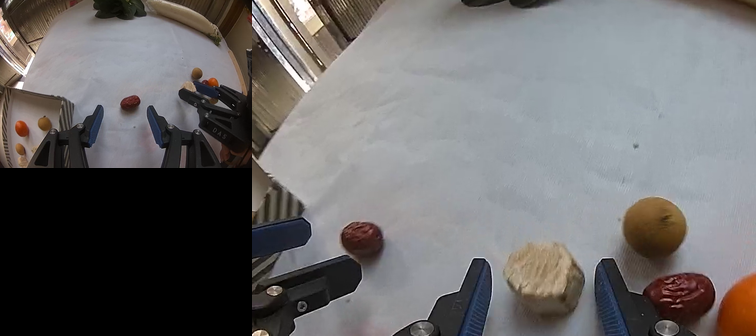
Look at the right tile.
the pale ridged chunk at pixel [543, 278] width, estimated: 0.026 m
lens-to-brown longan at pixel [654, 234] distance: 0.113 m
